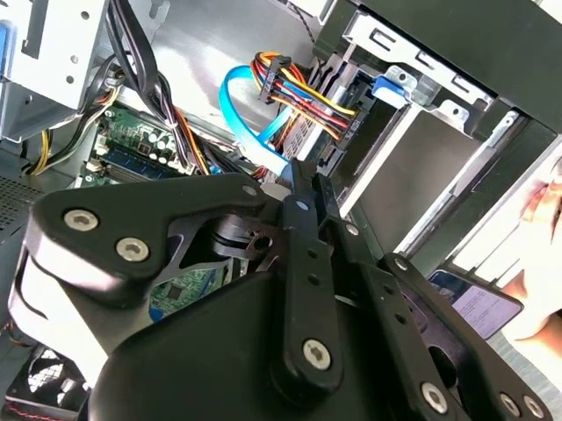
Question: Can you tell how far the spot at pixel <490, 35> is from the camera?
Answer: Around 0.150 m.

Question: Camera-to-spot at pixel <67, 194> range?
Answer: Around 0.075 m.

Question: If I'm looking through this camera, how far away is the spot at pixel <461, 98>?
Answer: Around 0.175 m.

